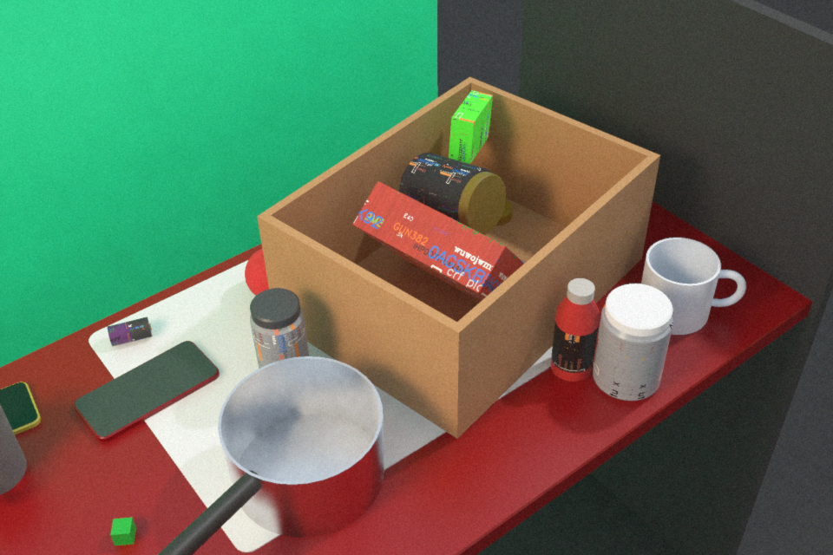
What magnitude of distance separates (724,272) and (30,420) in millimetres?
841

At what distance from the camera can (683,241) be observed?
1234 mm

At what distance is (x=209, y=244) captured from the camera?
164.4 centimetres

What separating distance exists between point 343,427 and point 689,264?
0.490 m

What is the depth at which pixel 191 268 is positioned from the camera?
5.402 feet

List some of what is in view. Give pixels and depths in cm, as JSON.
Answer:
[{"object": "box", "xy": [436, 242], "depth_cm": 114.1}]

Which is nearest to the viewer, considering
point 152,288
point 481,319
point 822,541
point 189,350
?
point 481,319

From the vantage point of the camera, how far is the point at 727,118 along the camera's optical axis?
1.247 m

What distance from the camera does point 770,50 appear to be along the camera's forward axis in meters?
1.152

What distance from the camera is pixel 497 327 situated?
106.1 cm

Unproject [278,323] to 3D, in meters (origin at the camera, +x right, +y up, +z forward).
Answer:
(-0.152, -0.051, 1.077)

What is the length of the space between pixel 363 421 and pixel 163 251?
633 millimetres

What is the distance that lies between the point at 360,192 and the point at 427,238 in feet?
0.510

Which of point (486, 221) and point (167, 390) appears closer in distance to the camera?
point (167, 390)

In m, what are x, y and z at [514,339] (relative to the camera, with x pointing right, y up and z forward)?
(0.112, -0.070, 1.113)

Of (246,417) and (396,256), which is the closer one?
(246,417)

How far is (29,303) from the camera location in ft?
4.858

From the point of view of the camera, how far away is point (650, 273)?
1196mm
